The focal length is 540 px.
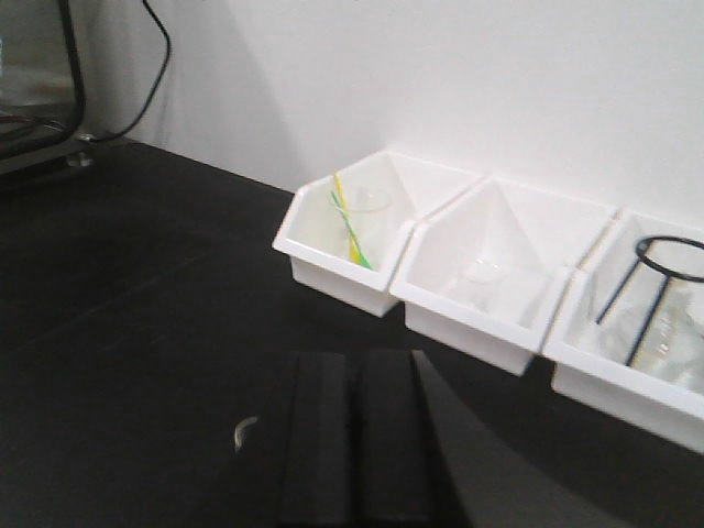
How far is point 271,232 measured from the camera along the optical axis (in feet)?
2.647

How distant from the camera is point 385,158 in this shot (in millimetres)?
758

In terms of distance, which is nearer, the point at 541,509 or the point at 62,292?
the point at 541,509

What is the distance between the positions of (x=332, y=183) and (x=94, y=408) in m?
0.355

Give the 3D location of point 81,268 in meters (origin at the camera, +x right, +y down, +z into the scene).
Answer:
(-0.342, 0.028, 0.695)

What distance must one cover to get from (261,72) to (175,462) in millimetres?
621

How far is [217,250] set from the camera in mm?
753

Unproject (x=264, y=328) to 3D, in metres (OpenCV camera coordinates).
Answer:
(-0.096, 0.090, 0.600)

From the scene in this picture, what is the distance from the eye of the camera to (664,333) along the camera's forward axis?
51.8 cm

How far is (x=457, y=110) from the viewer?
70.2cm

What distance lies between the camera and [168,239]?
30.53 inches

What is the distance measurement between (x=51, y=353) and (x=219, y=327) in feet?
0.540

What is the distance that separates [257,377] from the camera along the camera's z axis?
0.531 m

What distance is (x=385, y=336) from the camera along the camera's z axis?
1.949 feet

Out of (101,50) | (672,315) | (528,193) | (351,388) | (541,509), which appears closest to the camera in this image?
(541,509)

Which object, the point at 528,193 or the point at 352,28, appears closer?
the point at 528,193

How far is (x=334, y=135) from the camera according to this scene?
0.833 metres

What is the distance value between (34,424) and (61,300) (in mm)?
197

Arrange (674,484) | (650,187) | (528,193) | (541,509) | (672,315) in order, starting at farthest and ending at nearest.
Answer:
1. (528,193)
2. (650,187)
3. (672,315)
4. (674,484)
5. (541,509)

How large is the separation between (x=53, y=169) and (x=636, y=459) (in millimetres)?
945

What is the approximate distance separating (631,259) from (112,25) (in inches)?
37.45

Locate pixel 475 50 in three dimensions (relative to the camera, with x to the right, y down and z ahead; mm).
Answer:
(148, -237, 658)
